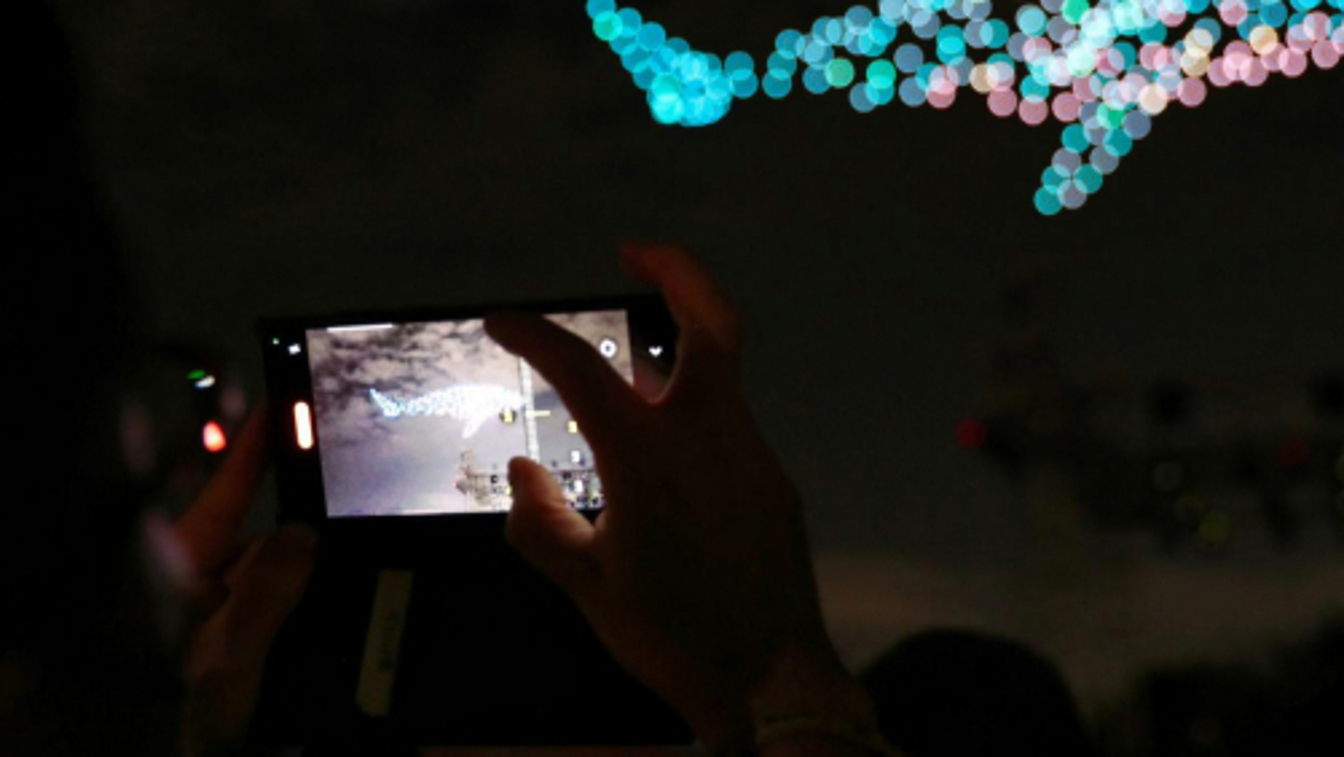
Measured from the camera, the smartphone seen at 438,409 is 0.752 meters away.
The physical width of the smartphone seen at 438,409 comes out to 0.078 meters.
